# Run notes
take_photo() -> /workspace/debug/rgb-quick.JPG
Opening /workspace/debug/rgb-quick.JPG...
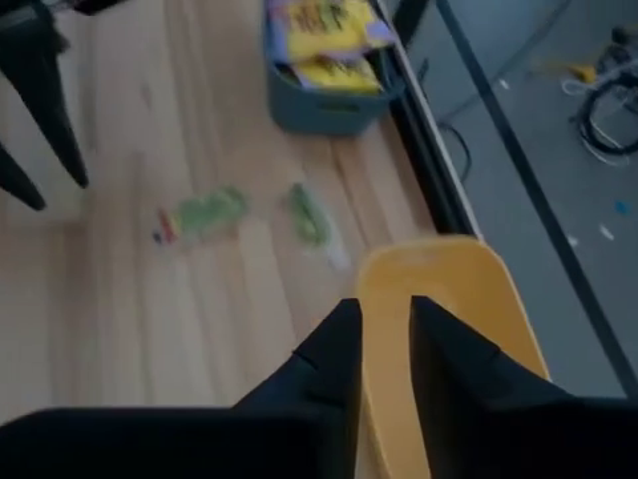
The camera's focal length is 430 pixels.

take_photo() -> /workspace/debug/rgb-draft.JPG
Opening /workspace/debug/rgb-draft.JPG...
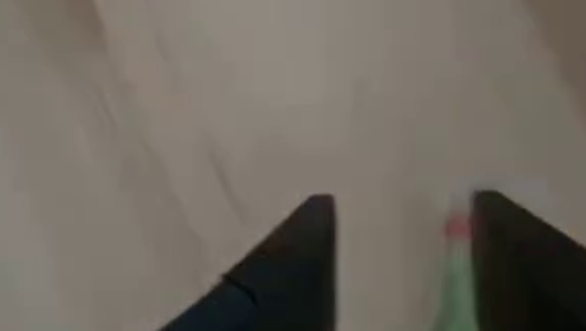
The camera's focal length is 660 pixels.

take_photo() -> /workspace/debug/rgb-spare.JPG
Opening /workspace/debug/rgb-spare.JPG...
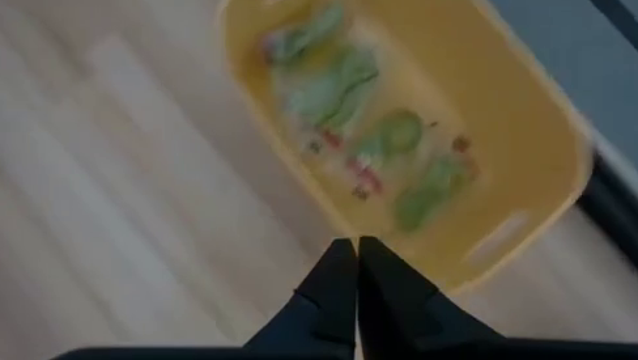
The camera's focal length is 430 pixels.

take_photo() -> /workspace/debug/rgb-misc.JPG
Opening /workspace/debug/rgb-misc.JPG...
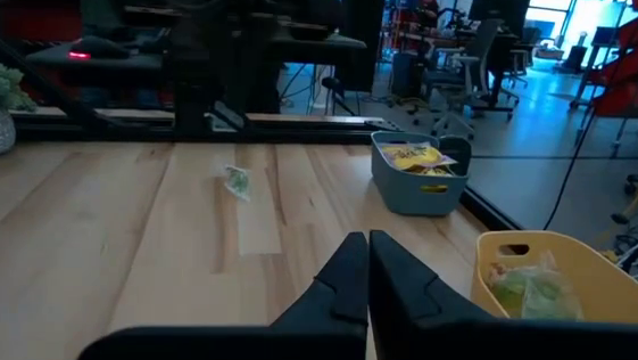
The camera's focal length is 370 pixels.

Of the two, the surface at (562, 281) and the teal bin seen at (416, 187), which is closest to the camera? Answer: The surface at (562, 281).
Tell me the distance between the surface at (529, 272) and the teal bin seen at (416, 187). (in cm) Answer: 16.1 centimetres.
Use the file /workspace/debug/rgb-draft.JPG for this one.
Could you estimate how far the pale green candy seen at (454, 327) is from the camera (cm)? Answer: 18.6 centimetres.
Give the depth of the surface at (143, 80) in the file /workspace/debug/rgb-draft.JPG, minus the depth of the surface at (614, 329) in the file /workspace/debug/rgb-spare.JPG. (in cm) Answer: -3.6 centimetres.
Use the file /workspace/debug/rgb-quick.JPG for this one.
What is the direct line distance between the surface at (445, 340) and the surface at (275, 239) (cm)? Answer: 23.8 centimetres.
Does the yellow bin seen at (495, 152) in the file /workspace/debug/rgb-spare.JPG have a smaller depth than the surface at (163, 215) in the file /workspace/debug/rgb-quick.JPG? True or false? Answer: True.
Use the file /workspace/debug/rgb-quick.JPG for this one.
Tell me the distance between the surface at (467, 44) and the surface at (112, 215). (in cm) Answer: 189.7 centimetres.
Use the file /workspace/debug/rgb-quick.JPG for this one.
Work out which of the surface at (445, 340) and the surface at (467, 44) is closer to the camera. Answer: The surface at (445, 340).
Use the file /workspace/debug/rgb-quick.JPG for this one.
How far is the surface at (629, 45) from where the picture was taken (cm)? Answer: 204.2 centimetres.
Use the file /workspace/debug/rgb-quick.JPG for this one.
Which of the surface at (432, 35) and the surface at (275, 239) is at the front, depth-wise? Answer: The surface at (275, 239).
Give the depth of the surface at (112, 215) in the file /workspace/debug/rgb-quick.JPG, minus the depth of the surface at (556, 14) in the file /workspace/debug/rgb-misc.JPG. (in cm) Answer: -406.1 centimetres.
